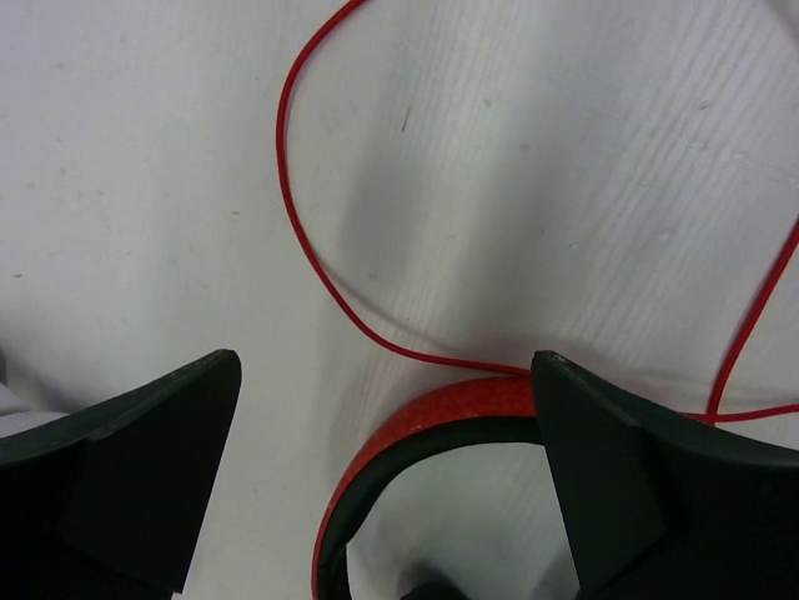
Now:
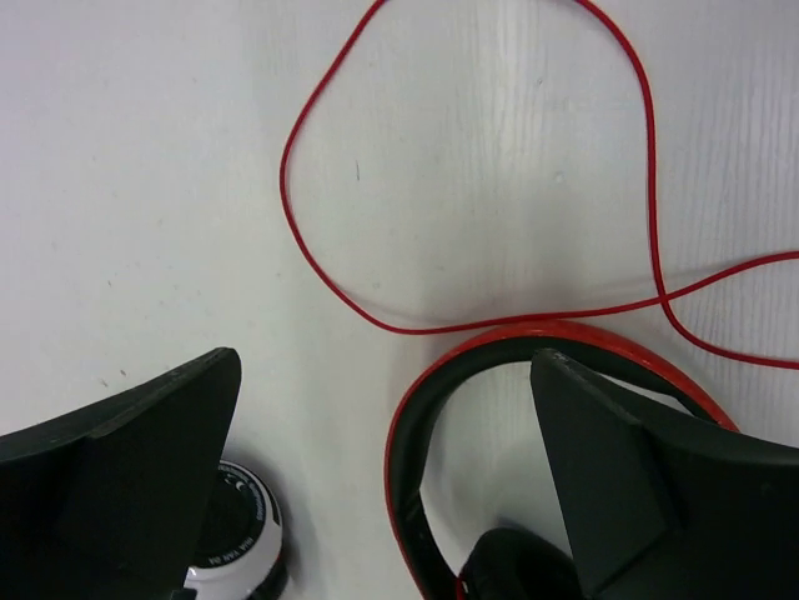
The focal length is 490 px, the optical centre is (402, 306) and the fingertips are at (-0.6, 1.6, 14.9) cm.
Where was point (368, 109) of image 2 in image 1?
[455, 39]
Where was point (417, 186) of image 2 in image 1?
[481, 172]
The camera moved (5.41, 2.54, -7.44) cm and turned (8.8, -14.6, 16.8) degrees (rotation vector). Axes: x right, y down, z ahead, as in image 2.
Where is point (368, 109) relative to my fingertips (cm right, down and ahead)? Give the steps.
In image 1: (455, 39)
Lens distortion: small
Without the rotation = (455, 39) rotated by (-8.8, 14.6, -16.8) degrees = (509, 99)
Disparity in x = 509 − 368 = 141 px
Pixels from centre = 509 − 402 = 107 px
Depth = (focal length × move right − pixels from centre × move ahead) ÷ disparity = (490 × 5.41 − 107 × (-7.44)) ÷ 141 = (2650.9 − (-796.08)) ÷ 141 = 3446.98 ÷ 141 = 24.4 cm
Right of the camera = (x − centre x) × depth ÷ focal length = (368 − 402) × 24.4 ÷ 490 = -1.7 cm
Down from the camera = (y − centre y) × depth ÷ focal length = (109 − 306) × 24.4 ÷ 490 = -9.8 cm
Offset = (right, down, depth) − fingertips = (-1.7, -9.8, 24.4) − (-0.6, 1.6, 14.9) = (-1.1, -11.4, 9.5) cm
Would the fingertips close on that exact spot? no
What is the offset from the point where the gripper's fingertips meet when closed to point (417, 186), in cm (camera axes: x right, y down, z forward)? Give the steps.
In image 1: (481, 172)
Lens distortion: small
Without the rotation = (481, 172) rotated by (-8.8, 14.6, -16.8) degrees = (577, 207)
Disparity in x = 577 − 417 = 160 px
Pixels from centre = 577 − 402 = 175 px
Depth = (focal length × move right − pixels from centre × move ahead) ÷ disparity = (490 × 5.41 − 175 × (-7.44)) ÷ 160 = (2650.9 − (-1302)) ÷ 160 = 3952.9 ÷ 160 = 24.7 cm
Right of the camera = (x − centre x) × depth ÷ focal length = (417 − 402) × 24.7 ÷ 490 = 0.8 cm
Down from the camera = (y − centre y) × depth ÷ focal length = (186 − 306) × 24.7 ÷ 490 = -6.0 cm
Offset = (right, down, depth) − fingertips = (0.8, -6.0, 24.7) − (-0.6, 1.6, 14.9) = (1.4, -7.6, 9.8) cm
Would the fingertips close on that exact spot? no
